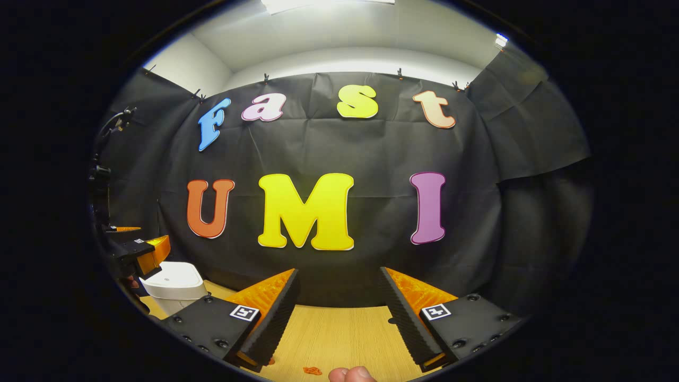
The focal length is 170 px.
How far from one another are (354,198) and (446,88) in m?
0.993

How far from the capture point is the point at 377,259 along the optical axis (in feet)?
1.829

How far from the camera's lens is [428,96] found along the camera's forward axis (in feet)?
2.251

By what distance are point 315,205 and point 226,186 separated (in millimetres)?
412

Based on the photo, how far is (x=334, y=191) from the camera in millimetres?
588

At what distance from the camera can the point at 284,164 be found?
0.619 meters

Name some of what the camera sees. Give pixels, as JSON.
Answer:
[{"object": "small orange scrap", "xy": [312, 370]}, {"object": "bin", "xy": [172, 286]}, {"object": "wooden table", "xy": [339, 329]}]

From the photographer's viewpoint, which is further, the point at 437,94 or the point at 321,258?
the point at 437,94

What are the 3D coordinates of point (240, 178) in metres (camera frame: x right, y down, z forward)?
(-0.416, -0.088, 0.616)

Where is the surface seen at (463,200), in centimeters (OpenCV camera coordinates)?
(50.2, 1.7, 56.0)

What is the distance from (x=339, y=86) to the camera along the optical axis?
0.720 meters

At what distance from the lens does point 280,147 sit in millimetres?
632

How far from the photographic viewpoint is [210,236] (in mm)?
567

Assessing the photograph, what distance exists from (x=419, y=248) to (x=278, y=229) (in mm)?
525

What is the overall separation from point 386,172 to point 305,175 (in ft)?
0.972

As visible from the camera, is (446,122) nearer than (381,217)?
No

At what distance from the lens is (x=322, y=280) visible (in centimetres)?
56.5
